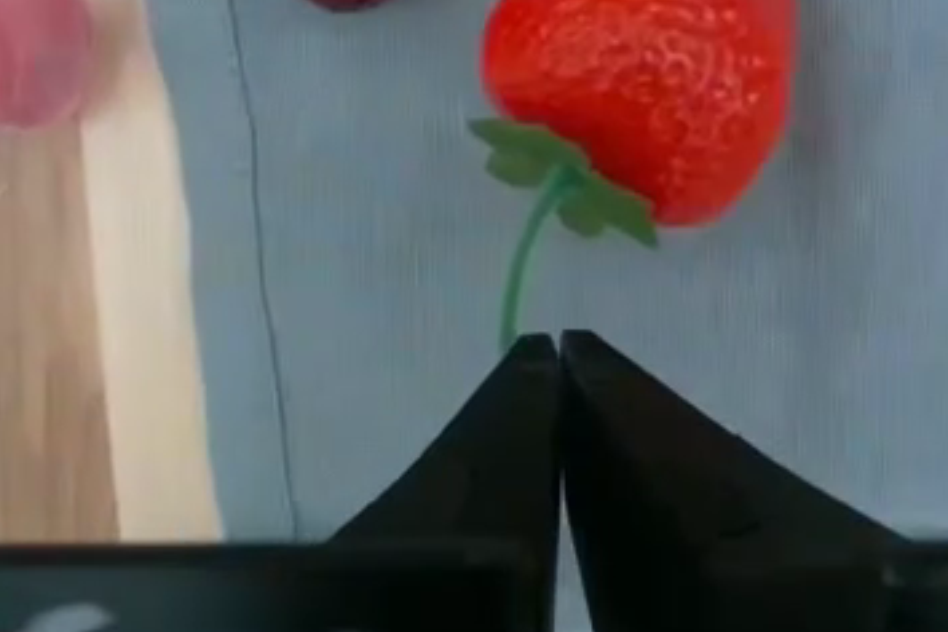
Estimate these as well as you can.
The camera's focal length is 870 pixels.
> If you stood beside the camera facing the same way as the lens, which side is the strawberry at (x=646, y=54) on, left or right?
Right.
> Which side should I shove the strawberry at (x=646, y=54) from, left or right, so it slides out of the frame across the more distant side edge?
Right.
